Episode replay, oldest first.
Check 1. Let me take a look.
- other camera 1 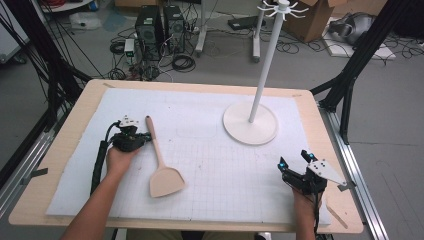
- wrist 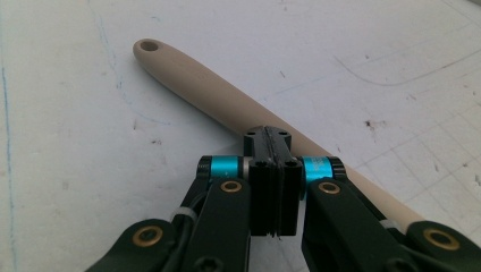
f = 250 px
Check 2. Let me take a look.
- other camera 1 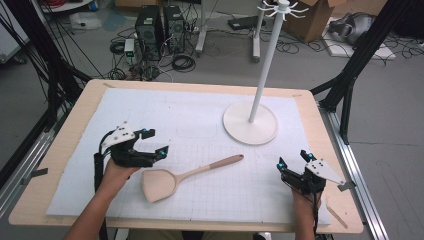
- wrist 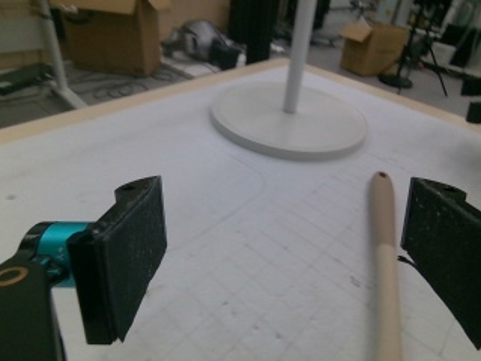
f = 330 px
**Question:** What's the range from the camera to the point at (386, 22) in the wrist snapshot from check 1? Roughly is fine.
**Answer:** 8 inches

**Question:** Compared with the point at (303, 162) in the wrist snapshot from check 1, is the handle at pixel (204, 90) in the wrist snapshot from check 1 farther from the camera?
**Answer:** Yes

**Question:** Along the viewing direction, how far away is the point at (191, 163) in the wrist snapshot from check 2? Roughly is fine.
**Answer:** 13 inches

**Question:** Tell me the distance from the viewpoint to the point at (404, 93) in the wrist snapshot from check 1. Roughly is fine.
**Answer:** 6 inches

